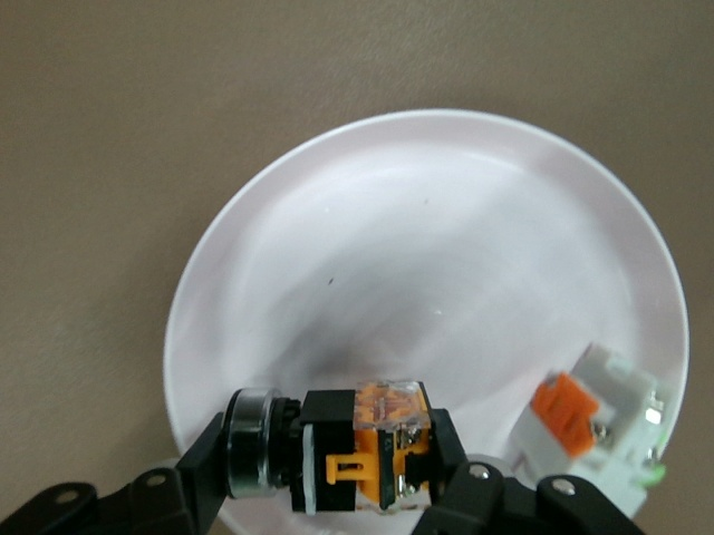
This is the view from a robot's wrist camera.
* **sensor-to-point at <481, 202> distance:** 156 millimeters
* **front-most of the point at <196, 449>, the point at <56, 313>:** the point at <196, 449>
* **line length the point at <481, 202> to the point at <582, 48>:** 64 millimeters
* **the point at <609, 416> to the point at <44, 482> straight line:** 221 millimeters
